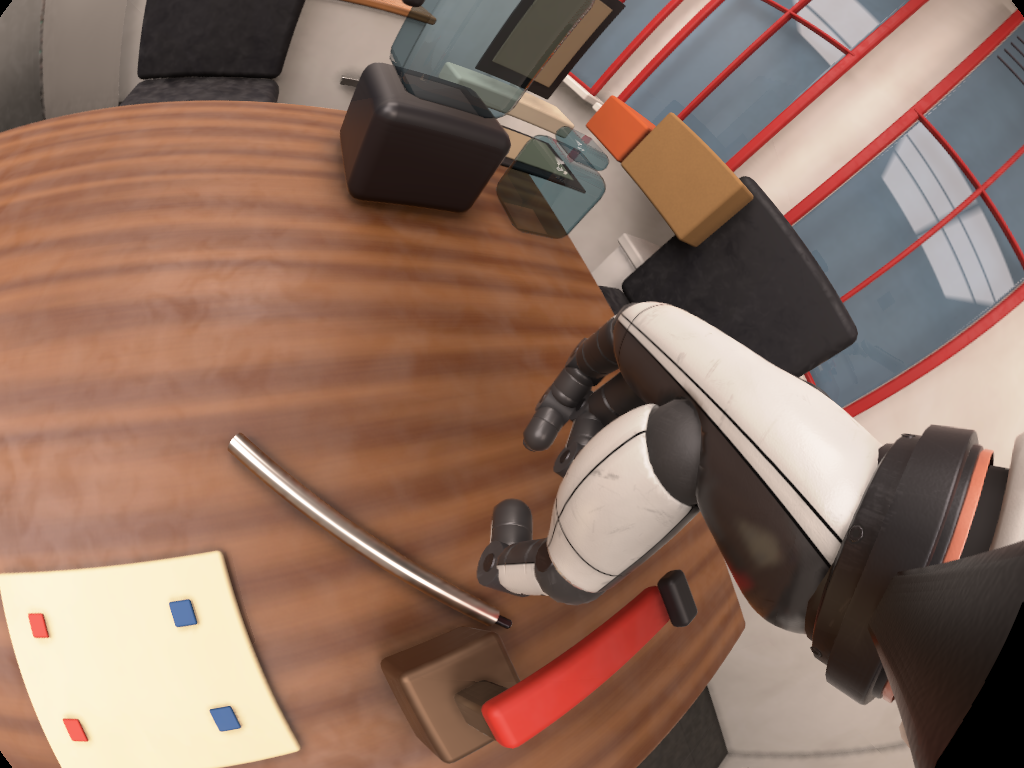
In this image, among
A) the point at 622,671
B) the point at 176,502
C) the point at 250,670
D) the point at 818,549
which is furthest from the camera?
the point at 622,671

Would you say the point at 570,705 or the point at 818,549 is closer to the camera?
the point at 818,549

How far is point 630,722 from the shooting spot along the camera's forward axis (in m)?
0.249

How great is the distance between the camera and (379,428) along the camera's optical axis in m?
0.278

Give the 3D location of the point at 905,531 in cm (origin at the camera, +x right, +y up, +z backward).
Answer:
(6.6, -2.5, -3.5)

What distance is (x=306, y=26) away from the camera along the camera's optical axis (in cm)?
67.2

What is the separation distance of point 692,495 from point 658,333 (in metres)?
0.059

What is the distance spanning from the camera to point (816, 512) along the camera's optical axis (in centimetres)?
5.5

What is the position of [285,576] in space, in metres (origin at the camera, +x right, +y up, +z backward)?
(-0.144, -0.123, -0.191)

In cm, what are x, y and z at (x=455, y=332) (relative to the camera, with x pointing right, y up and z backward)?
(-5.5, 5.0, -36.5)

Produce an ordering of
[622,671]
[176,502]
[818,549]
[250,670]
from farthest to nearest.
[622,671], [176,502], [250,670], [818,549]

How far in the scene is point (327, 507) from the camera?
21.7 centimetres

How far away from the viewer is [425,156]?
1.137 feet

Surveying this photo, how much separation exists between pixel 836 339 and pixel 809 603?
882 millimetres

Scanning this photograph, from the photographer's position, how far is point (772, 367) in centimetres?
8.8

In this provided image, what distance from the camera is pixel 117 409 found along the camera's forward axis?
16.2 centimetres

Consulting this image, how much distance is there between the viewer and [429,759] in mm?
167

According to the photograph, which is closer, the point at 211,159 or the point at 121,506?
the point at 121,506

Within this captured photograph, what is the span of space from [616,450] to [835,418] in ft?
0.198

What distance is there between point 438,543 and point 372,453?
0.083 m

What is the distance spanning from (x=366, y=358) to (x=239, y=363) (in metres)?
0.106

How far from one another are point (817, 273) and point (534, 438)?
2.765 feet

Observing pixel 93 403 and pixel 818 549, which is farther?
pixel 93 403
